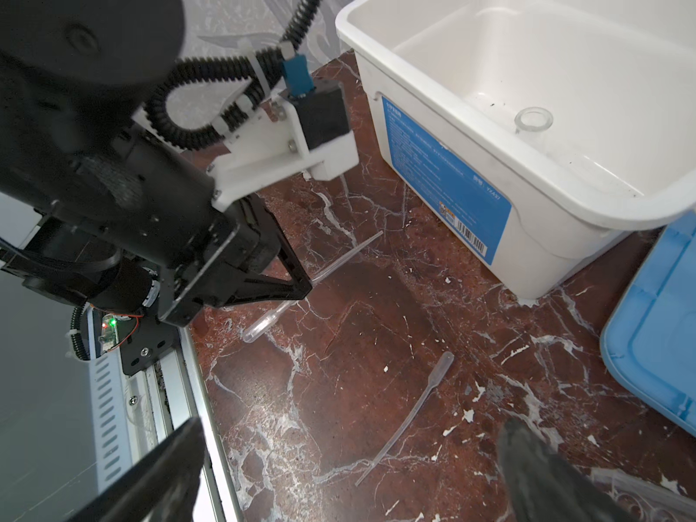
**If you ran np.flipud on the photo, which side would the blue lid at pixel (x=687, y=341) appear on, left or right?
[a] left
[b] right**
[b]

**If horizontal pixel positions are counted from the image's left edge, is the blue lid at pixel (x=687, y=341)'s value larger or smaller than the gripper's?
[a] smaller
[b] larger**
[b]

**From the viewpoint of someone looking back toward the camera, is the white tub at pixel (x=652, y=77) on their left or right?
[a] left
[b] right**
[a]

